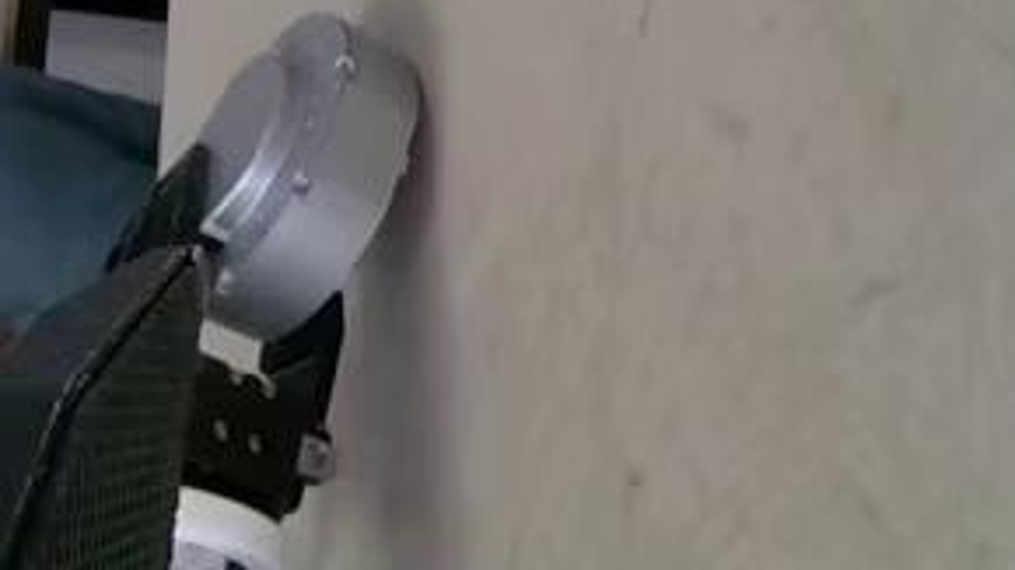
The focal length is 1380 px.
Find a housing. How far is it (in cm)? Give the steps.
Location: (299, 169)
Edge pixels: (218, 323), (363, 32)
Size in the image = √((363 - 218)² + (323 - 32)²) = 325 px
Real size ≈ 8.6 cm
Distance from the camera = focal length · real size / size in the image = 1380 · 8.6 / 325 = 36.5 cm
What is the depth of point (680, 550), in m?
0.244
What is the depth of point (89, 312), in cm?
9.3
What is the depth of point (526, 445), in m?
0.304
